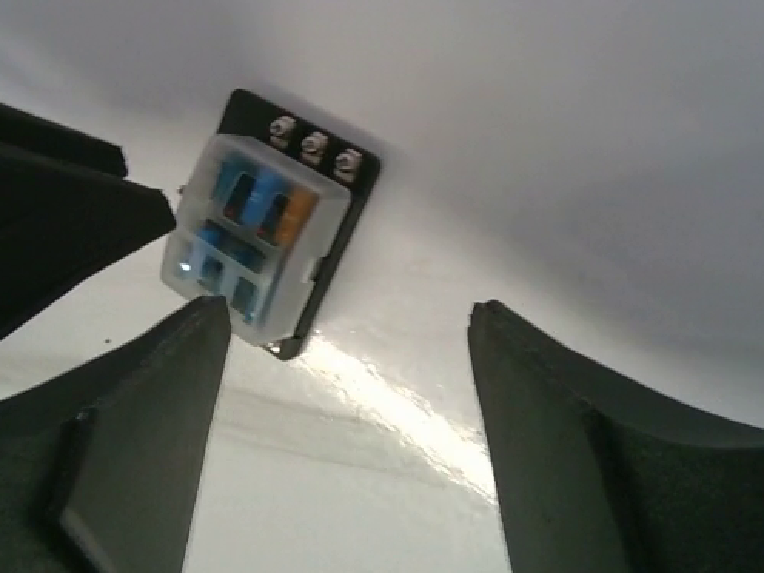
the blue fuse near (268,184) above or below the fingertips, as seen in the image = above
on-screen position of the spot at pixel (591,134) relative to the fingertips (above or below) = above
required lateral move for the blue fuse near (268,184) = left
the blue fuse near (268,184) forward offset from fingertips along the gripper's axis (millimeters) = 62
